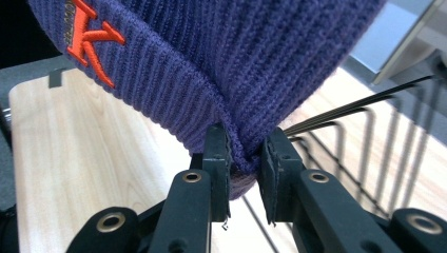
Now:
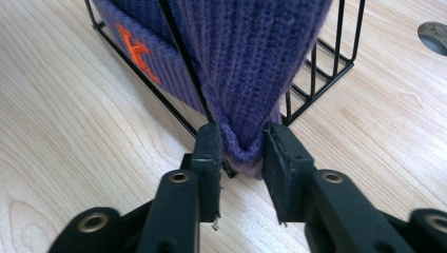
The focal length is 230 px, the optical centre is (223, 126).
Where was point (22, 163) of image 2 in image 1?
out of view
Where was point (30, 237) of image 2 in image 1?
out of view
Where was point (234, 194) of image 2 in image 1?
out of view
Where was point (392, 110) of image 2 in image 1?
out of view
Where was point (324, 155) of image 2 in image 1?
out of view
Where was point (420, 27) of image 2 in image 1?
out of view
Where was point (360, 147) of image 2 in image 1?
out of view
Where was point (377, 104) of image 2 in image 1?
out of view
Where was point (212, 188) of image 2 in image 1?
on the gripper
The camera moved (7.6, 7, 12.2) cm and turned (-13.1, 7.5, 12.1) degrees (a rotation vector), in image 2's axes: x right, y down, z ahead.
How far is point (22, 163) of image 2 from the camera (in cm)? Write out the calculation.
In image 1: out of view, so can't triangulate
Depth: about 16.1 cm
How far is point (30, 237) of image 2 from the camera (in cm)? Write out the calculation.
In image 1: out of view, so can't triangulate
Depth: about 14.2 cm
